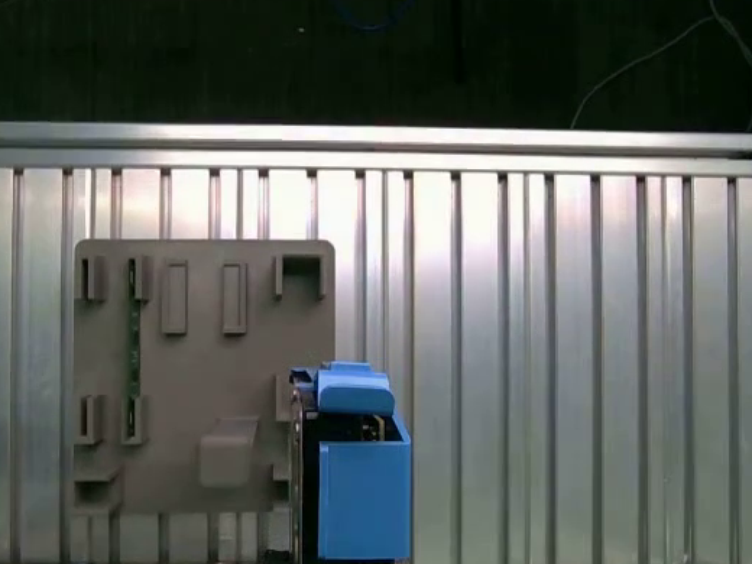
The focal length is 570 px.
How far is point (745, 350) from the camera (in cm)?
48.2
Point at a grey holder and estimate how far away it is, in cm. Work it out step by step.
Location: (194, 329)
Opposite edges: (203, 240), (203, 511)
Size in pixels = 511 - 240 = 271 px
Real size ~ 21.5 cm
Distance = focal length * real size / size in pixels = 570 * 21.5 / 271 = 45.2 cm
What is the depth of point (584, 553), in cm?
47.3
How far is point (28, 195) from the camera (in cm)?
45.8
